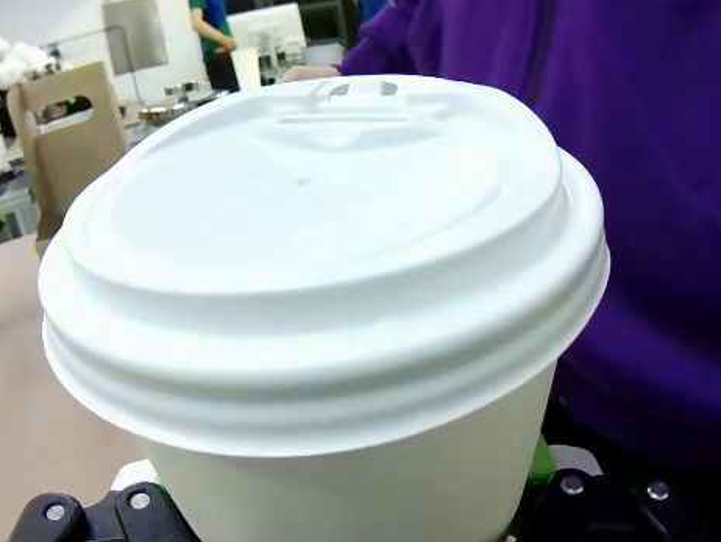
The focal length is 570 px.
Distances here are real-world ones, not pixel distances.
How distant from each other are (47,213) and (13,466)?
0.256 metres

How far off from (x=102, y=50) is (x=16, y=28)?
1.003 m

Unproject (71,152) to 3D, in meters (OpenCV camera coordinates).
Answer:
(-0.270, -0.111, 0.475)

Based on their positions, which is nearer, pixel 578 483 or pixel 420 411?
pixel 420 411

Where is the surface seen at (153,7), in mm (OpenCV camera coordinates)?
(-2174, -2818, 5322)

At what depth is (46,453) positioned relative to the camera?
1.031 feet

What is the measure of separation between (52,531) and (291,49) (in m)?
5.115

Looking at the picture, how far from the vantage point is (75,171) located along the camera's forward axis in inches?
19.02

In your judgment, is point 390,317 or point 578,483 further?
point 578,483

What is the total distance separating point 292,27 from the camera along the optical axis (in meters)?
4.717

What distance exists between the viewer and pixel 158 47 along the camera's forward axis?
5.482 metres

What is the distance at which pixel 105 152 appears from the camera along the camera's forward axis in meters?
0.490

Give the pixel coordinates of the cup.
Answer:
(339, 339)

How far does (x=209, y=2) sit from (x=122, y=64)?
2172 mm

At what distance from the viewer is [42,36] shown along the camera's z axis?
4.932 meters

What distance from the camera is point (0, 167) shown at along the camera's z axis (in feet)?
7.649

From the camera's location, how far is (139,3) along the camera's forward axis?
524.9 centimetres
